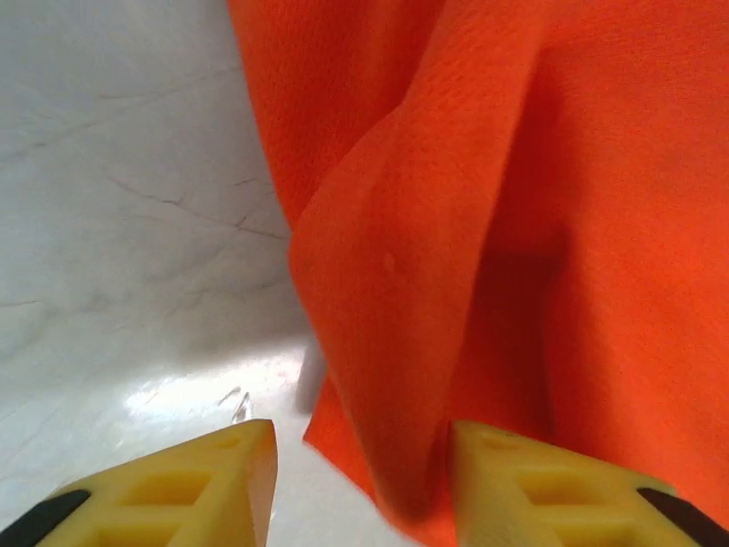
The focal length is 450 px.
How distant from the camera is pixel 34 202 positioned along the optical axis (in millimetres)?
99

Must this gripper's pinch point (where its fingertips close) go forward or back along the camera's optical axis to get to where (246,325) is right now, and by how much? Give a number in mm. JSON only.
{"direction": "forward", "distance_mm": 25}

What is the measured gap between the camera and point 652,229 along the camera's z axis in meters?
0.122

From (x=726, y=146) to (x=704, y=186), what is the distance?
12 millimetres

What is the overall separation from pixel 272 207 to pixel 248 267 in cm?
1.6

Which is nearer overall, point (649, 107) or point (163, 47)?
point (163, 47)

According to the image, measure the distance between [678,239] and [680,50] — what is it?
0.163 ft

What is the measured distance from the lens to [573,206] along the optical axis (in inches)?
4.63

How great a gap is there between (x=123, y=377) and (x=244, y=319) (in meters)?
0.034

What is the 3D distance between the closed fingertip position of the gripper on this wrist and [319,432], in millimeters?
37

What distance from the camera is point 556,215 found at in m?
0.118

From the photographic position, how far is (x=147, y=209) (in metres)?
0.105

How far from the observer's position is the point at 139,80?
9.8cm

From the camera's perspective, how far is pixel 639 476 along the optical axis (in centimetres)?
6.7

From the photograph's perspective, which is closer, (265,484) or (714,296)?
(265,484)

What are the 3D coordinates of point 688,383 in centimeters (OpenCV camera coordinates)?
(9.6, 3.1, 12.8)

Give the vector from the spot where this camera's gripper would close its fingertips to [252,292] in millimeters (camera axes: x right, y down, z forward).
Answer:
(-28, -31, 24)

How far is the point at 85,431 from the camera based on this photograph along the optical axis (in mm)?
115

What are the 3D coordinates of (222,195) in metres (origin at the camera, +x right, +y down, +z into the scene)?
(-0.033, -0.019, 0.108)

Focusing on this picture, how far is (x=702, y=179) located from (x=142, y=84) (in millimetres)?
148

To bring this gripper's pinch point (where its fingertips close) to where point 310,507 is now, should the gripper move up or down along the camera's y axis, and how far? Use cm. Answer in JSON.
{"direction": "down", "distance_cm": 3.7}

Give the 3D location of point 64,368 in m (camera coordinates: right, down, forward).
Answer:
(-0.073, 0.023, 0.110)

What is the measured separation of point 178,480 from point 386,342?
0.040m

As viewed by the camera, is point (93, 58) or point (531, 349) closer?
point (93, 58)

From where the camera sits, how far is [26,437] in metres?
0.112
